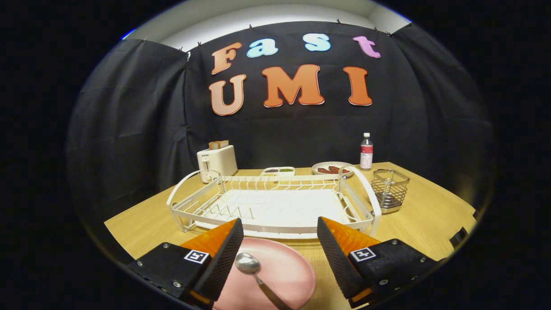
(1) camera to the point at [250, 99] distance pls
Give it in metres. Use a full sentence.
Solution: From the lens, the point at [250, 99] is about 0.855 metres away.
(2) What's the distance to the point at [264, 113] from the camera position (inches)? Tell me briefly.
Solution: The depth of the point at [264, 113] is 33.7 inches.
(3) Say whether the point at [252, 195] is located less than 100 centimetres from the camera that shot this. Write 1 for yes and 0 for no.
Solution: 1
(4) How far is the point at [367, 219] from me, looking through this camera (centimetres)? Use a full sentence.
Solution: The distance from the camera to the point at [367, 219] is 18.2 centimetres.
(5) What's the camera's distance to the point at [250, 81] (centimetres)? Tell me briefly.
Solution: The point at [250, 81] sits 82.9 centimetres from the camera.
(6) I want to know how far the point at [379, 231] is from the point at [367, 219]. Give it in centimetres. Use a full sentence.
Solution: In the real scene, the point at [379, 231] and the point at [367, 219] are separated by 7.8 centimetres, point to point.
